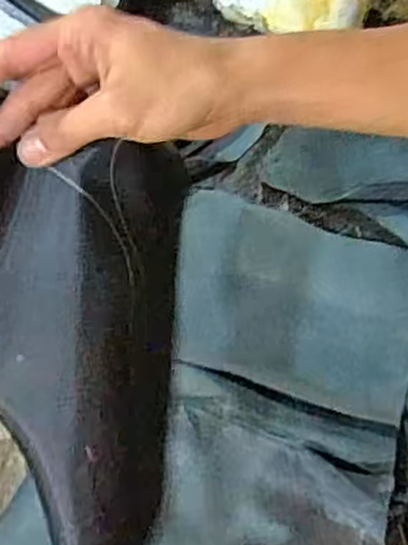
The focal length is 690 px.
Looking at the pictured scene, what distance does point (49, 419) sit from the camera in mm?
395

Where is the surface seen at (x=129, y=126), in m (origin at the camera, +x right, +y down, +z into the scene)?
(-0.036, -0.071, 0.331)

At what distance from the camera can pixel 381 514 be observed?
0.513 metres

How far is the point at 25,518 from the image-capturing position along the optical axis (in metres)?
0.539

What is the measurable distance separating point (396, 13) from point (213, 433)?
23.68 inches

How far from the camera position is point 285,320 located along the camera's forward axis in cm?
62.1

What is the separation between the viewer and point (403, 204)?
0.653 meters

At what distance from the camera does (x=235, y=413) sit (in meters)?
0.575

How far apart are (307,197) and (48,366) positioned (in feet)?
1.186

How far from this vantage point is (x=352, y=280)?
0.637 meters

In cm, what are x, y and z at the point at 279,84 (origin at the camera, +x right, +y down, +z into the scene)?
(3.9, -9.6, 34.1)

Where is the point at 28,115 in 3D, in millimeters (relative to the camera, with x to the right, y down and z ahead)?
(-90, -81, 350)

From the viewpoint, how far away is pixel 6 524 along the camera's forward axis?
0.539m

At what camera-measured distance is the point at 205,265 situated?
0.651 m
